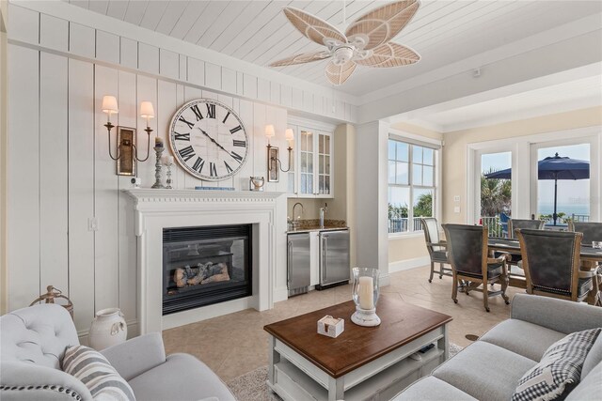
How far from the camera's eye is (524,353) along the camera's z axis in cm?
165

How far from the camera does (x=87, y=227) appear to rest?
2676mm

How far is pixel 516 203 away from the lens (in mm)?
5348

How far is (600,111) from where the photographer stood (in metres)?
4.45

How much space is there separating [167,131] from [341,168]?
2677mm

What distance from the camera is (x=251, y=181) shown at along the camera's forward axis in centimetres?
368

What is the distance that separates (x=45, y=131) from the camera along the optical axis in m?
2.51

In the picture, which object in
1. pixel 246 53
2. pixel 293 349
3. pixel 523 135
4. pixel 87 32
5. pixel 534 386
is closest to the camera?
pixel 534 386

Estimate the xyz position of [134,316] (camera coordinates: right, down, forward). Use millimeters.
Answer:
(-1652, 1154, 2908)

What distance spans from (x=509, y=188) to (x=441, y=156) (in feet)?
4.62

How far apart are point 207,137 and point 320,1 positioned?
179 cm

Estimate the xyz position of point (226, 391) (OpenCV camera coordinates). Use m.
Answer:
(-0.35, 0.89, 1.38)

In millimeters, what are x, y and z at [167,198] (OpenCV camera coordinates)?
(-1337, -19, 2953)

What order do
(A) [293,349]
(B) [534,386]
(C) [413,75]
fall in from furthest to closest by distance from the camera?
(C) [413,75]
(A) [293,349]
(B) [534,386]

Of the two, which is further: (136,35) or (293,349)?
(136,35)

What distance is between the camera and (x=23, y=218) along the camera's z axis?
2412 millimetres

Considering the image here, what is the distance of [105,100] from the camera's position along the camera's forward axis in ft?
8.58

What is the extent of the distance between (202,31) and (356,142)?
9.22 feet

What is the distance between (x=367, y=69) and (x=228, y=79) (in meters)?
1.71

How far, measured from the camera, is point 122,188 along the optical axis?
112 inches

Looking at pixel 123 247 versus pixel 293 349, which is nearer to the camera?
pixel 293 349

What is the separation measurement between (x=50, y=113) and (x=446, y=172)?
21.3 feet

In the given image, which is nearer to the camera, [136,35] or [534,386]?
[534,386]
